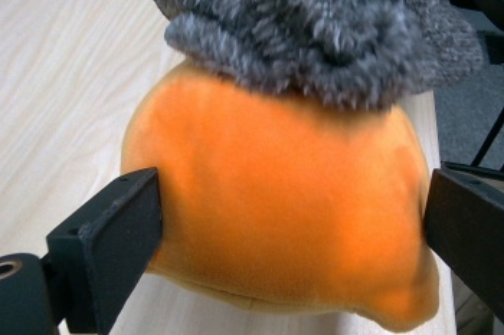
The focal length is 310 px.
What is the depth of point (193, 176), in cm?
8.8
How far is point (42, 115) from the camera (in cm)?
24.7
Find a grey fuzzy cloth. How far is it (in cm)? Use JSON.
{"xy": [350, 46], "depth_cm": 7.3}
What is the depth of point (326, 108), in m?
0.081
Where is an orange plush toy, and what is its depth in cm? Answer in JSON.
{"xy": [270, 130], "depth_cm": 8.1}
